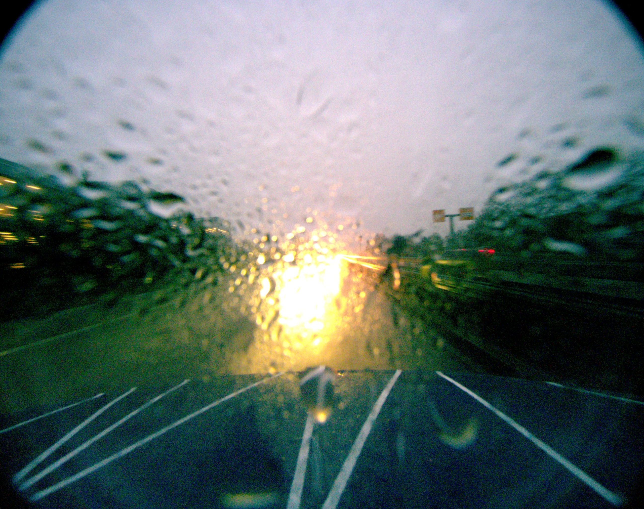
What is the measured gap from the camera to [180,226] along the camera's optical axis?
41513 mm

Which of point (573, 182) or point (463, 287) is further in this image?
point (573, 182)

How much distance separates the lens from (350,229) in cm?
2454

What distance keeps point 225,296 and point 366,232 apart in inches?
690

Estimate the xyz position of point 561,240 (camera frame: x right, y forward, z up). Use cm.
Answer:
(2914, 2771, 207)

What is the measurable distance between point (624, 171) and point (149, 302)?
158ft

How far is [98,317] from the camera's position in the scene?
7176 millimetres

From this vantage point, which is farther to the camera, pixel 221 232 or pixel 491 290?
pixel 221 232

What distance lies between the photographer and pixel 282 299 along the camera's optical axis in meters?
8.97

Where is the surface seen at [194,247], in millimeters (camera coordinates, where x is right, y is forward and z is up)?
(-26187, 45977, 2025)

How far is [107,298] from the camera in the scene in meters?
10.6

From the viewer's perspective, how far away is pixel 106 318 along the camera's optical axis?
6.91 meters

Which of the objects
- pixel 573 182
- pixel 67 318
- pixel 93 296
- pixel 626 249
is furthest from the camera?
pixel 573 182

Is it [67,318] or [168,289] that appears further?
[168,289]

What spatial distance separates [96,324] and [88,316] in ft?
5.77

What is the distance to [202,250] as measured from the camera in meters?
46.6

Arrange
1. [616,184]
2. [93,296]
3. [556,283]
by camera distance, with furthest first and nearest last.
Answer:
[616,184] > [93,296] > [556,283]

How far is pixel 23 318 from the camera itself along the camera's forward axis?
725cm

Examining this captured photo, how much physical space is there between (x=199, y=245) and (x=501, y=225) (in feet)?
200

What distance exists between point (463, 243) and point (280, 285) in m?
33.6

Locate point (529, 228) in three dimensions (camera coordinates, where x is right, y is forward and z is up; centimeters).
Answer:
(3059, 3357, 424)

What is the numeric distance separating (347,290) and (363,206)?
51.0 feet

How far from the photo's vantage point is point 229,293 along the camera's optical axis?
1056 cm
